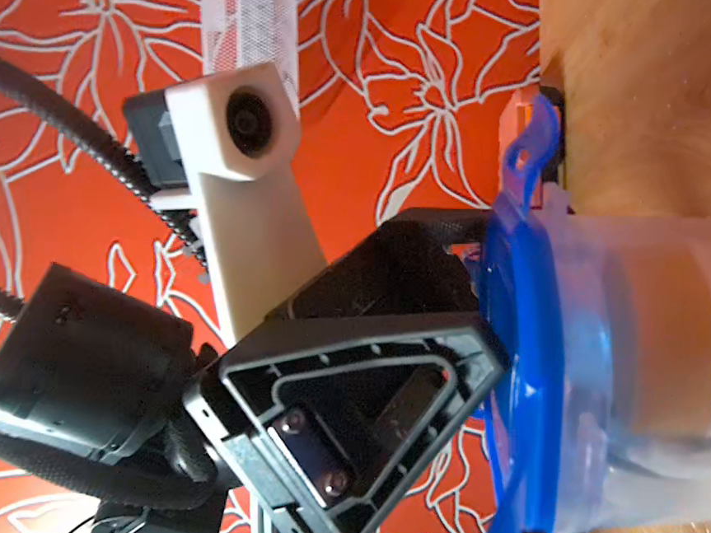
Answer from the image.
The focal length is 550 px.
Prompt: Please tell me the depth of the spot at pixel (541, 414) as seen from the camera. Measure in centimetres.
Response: 11.0 cm.

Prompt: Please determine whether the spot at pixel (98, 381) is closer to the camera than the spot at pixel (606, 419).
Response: No.

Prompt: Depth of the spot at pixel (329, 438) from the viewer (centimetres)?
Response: 18.0 cm.

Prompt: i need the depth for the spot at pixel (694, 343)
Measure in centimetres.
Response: 10.8 cm.

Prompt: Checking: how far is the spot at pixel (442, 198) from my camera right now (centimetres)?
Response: 83.4 cm.

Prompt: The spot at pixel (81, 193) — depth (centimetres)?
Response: 90.0 cm.

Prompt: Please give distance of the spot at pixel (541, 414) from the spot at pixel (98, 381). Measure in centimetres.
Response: 18.7 cm.

